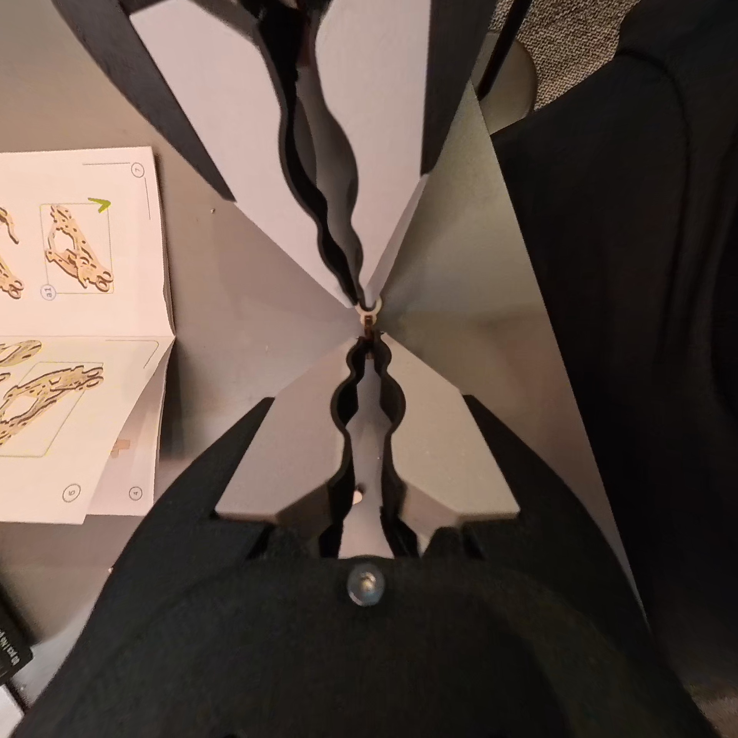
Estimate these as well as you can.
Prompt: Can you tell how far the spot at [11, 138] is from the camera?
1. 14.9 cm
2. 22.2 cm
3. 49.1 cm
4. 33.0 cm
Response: 1

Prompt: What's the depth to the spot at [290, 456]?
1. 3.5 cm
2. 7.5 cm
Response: 2

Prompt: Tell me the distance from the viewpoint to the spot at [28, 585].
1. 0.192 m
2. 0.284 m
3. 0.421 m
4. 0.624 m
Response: 1

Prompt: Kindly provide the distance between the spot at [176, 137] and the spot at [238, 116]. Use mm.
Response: 19 mm

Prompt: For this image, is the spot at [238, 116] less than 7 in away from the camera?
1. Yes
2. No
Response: 1

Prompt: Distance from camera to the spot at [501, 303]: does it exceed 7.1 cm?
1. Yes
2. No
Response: 1

